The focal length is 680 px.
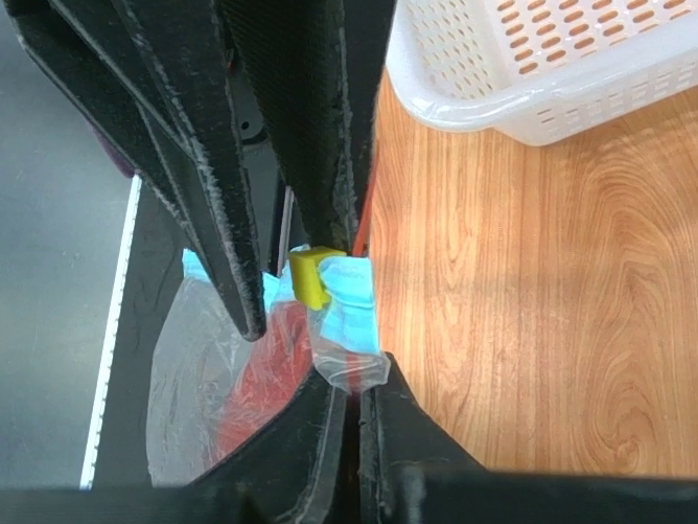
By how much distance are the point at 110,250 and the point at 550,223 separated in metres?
0.32

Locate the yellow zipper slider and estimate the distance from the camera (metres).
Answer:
(309, 278), 0.124 metres

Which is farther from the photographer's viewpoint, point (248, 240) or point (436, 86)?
point (436, 86)

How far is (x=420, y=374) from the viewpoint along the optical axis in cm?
35.9

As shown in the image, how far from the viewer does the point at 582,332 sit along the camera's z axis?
0.33 m

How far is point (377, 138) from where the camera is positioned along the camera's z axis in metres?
0.42

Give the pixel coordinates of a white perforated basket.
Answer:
(665,12)

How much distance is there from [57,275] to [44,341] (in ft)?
0.17

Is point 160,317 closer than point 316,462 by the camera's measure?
No

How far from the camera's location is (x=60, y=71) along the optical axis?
0.14 m

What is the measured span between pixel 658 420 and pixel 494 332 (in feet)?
0.29

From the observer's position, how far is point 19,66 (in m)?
0.63

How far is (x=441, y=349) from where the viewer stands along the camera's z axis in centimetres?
35.9

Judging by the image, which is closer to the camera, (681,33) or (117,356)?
(681,33)

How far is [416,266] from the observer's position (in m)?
0.38

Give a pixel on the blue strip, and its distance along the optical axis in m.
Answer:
(352, 317), 0.122 m

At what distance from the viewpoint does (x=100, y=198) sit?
52.0 centimetres

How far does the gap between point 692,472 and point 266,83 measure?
26.2cm

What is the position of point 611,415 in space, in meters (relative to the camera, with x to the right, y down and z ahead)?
(0.123, 0.072, 0.310)

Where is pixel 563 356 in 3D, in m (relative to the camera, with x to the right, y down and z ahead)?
(0.106, 0.046, 0.329)
